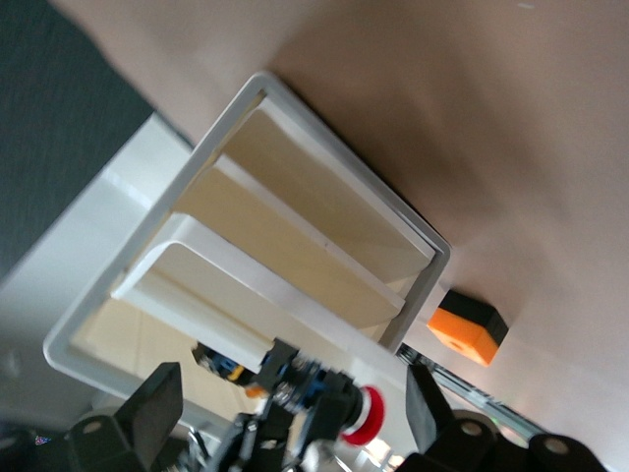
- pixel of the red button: <374, 417>
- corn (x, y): Not in this picture
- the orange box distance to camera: 52.0cm
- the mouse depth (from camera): Mouse not visible
